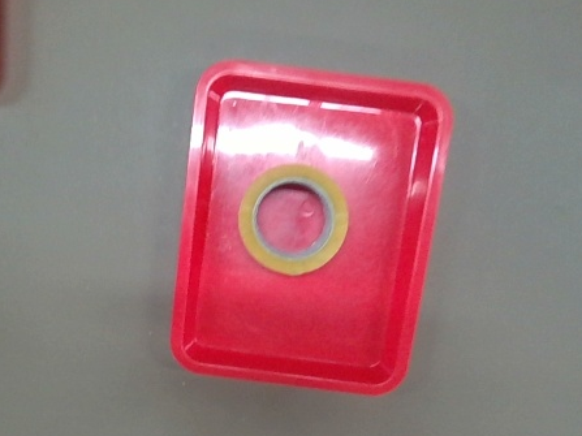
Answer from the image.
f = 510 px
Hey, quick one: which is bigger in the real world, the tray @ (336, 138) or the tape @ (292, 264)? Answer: The tray.
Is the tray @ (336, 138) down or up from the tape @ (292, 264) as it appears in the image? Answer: Up.
